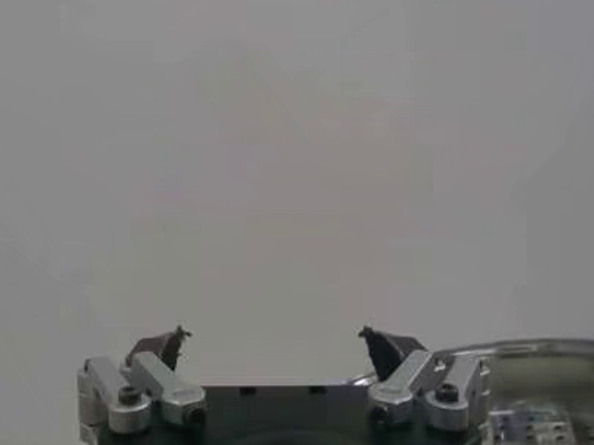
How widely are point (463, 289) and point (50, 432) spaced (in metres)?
0.651

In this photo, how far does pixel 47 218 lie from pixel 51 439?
32.5 cm

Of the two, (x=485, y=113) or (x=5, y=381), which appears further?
(x=485, y=113)

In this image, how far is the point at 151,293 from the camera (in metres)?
0.684

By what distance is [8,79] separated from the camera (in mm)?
645

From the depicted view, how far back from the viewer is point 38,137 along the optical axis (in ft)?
2.147

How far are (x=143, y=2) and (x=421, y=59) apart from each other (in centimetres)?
41.9

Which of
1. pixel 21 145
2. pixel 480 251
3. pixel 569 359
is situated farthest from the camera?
pixel 480 251

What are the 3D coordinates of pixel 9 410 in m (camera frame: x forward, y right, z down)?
(0.656, -0.420, 0.275)

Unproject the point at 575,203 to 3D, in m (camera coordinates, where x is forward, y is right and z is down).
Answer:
(0.790, 0.431, -0.029)

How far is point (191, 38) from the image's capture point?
2.257ft

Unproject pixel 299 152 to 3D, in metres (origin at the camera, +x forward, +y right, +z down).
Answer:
(0.718, 0.002, -0.103)

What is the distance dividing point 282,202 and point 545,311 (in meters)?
0.439

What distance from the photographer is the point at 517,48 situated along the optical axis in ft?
2.554

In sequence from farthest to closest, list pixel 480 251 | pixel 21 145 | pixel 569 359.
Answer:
pixel 480 251 → pixel 21 145 → pixel 569 359

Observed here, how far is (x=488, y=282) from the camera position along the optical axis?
760mm

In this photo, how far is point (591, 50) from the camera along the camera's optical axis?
80.3cm

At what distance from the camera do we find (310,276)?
2.357ft

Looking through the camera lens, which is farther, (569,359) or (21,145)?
(21,145)

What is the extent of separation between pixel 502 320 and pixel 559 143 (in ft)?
0.948

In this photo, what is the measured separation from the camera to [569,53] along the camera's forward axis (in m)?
0.795

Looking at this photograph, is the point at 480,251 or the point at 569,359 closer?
the point at 569,359

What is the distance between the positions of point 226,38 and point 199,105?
10.6 cm
